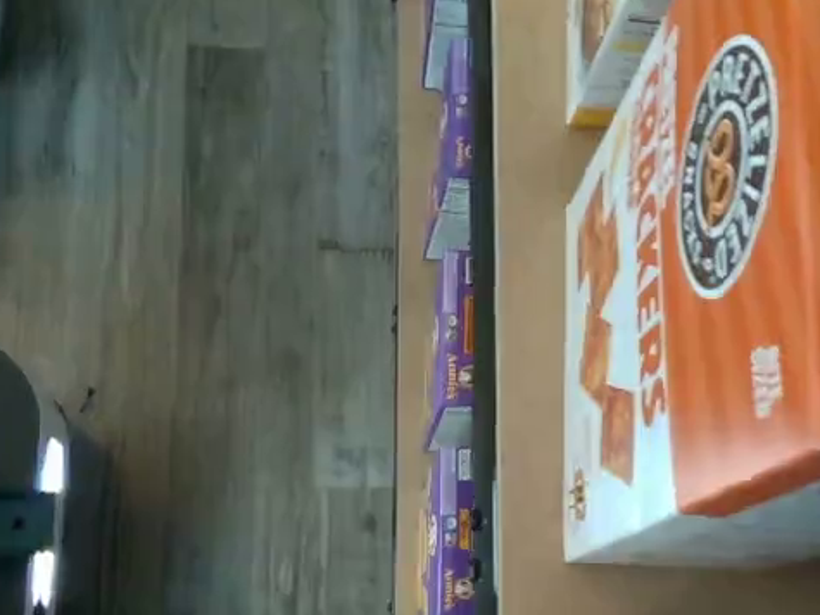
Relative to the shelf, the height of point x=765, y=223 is 19 centimetres.
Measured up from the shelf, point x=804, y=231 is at 21 centimetres.
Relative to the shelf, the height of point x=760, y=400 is 18 centimetres.
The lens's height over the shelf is 37 centimetres.
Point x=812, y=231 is 21 centimetres above the shelf.
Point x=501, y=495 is 0 centimetres above the shelf.
